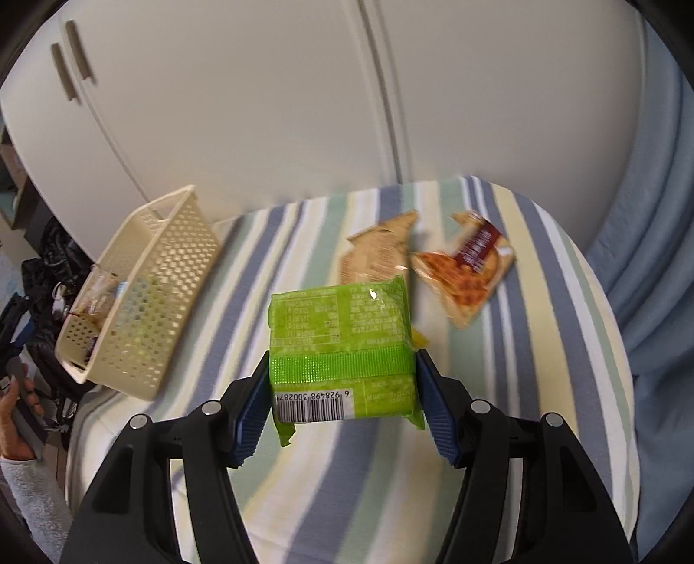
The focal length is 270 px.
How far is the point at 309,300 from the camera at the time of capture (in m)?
0.122

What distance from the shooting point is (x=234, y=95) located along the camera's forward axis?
10.33 inches

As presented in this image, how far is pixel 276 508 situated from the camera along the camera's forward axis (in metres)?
0.146

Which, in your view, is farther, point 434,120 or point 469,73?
point 434,120

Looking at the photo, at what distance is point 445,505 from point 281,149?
0.428m

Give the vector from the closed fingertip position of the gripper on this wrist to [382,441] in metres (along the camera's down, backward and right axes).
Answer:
(0.081, -0.051, 0.026)

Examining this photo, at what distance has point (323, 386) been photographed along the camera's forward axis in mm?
104

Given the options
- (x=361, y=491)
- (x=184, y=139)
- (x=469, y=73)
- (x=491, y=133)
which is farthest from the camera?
(x=184, y=139)

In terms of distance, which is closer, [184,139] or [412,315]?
[412,315]

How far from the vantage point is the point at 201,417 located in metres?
0.070

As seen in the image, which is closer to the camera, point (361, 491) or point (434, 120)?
point (361, 491)

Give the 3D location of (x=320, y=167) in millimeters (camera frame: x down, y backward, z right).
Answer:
(-172, -355, -38)

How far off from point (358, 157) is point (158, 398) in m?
0.404

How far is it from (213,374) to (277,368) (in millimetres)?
189

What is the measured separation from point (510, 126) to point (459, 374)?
0.317 meters

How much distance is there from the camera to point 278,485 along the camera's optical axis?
0.163 meters

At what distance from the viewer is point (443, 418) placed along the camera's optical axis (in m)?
0.079

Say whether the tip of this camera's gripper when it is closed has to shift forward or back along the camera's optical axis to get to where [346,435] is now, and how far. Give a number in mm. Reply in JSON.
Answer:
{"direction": "forward", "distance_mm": 60}

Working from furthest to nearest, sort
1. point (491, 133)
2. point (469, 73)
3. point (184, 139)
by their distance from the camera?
point (184, 139)
point (491, 133)
point (469, 73)

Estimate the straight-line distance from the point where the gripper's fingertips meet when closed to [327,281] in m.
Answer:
0.174

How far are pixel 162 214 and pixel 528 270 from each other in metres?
0.527

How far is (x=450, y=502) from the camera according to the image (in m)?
0.128

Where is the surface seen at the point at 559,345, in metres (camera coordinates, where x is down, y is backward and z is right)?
(0.052, -0.183, 0.193)

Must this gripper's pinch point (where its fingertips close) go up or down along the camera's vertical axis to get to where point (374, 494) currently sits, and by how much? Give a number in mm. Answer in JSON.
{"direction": "down", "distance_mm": 109}

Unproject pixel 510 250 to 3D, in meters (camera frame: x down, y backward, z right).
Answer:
(-0.039, -0.234, 0.166)

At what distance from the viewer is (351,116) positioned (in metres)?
0.290

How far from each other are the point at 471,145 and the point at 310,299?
0.320 meters
